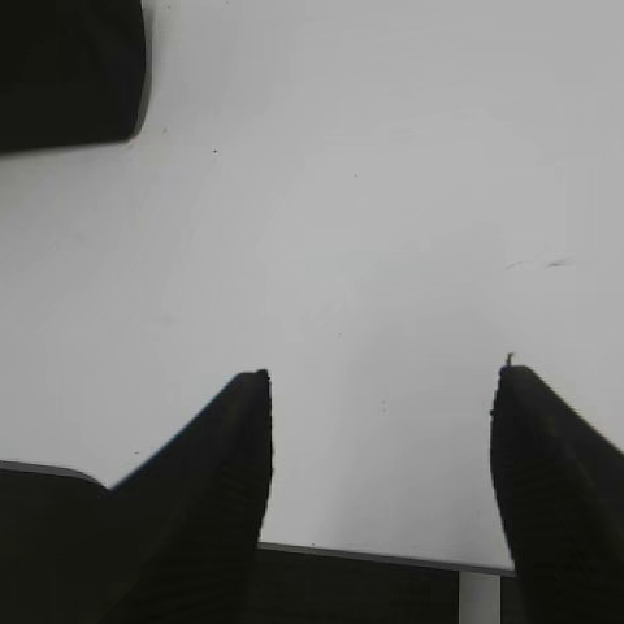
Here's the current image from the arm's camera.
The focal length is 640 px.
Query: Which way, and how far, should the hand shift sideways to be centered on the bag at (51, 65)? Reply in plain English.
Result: 19.5 cm left to line up with the bag at (51, 65).
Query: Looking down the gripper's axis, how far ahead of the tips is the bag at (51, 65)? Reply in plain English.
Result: That'd be 31.3 cm.
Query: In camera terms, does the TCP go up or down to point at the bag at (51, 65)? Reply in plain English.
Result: Up, as the camera sees it.
